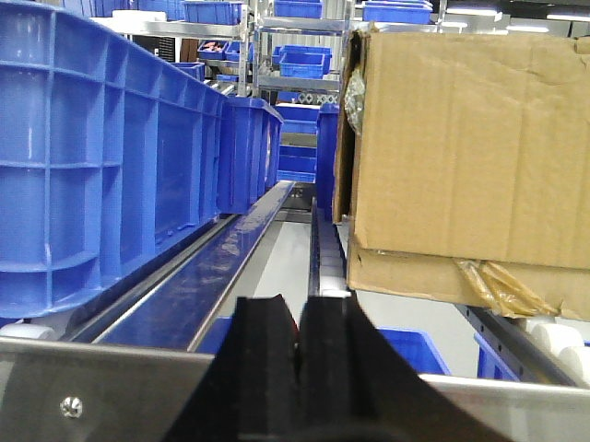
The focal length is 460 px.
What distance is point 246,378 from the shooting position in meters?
0.080

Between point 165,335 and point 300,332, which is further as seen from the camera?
point 165,335

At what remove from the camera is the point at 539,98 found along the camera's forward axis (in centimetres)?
30.5

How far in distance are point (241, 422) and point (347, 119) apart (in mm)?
302

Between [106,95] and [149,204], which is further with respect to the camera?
[149,204]

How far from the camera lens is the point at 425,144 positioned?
1.049 feet

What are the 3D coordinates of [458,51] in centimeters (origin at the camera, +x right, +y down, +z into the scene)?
(11.4, -10.6, 31.1)

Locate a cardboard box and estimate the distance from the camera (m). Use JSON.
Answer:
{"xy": [471, 157], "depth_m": 0.315}

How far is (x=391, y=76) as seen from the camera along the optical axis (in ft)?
1.049

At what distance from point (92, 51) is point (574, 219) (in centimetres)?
32.2

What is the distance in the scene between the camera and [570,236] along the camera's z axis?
309 mm

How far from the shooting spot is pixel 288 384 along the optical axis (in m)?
0.079

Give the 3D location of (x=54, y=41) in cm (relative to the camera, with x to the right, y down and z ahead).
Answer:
(-11.7, -8.2, 22.6)

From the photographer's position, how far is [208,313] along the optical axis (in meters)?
0.315

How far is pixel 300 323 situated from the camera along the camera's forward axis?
9.9 centimetres

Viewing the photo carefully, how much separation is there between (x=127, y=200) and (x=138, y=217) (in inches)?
0.96

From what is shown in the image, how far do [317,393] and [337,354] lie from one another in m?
0.013

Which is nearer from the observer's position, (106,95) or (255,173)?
(106,95)
